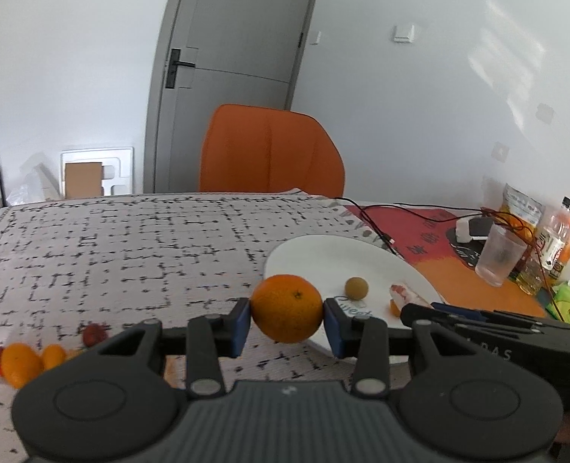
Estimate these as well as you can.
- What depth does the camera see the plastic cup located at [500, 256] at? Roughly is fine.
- Close to 42 cm.
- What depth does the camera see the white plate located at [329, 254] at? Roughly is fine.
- Close to 36 cm.
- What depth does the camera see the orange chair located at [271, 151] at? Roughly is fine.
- Close to 83 cm.
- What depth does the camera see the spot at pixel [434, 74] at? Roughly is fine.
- Close to 81 cm.
